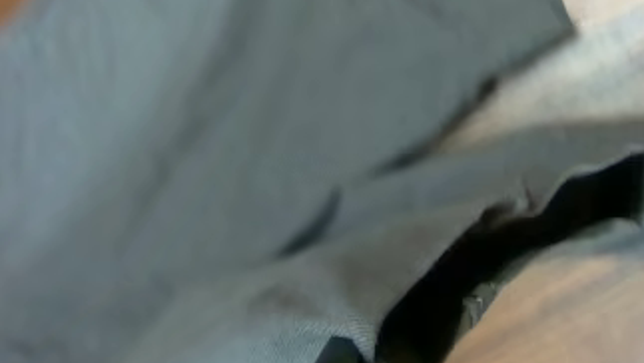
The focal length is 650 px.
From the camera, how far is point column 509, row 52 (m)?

Close to 0.357 meters.

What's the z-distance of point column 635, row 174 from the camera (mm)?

333 millimeters from the camera.

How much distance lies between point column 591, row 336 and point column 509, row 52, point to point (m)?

It comes to 0.164 meters.

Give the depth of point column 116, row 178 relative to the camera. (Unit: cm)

About 48.6 centimeters from the camera.

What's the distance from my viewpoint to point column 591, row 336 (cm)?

The depth is 35.6 centimeters.

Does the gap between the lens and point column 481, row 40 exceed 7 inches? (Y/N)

Y

